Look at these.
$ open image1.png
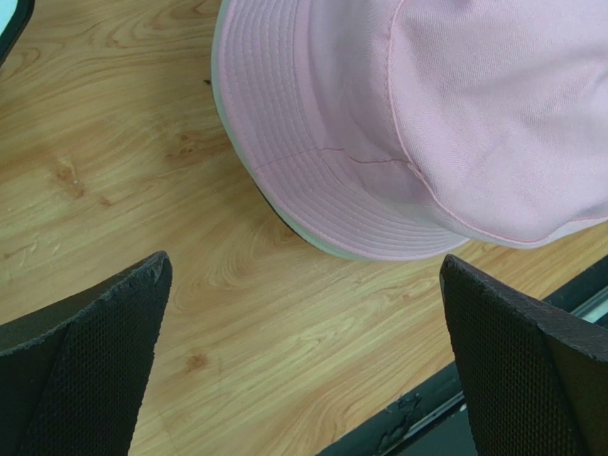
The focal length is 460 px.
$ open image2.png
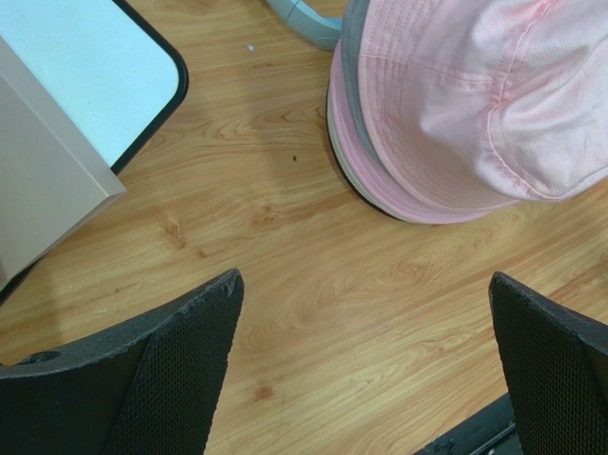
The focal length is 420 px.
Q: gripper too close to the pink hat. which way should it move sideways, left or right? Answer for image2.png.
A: left
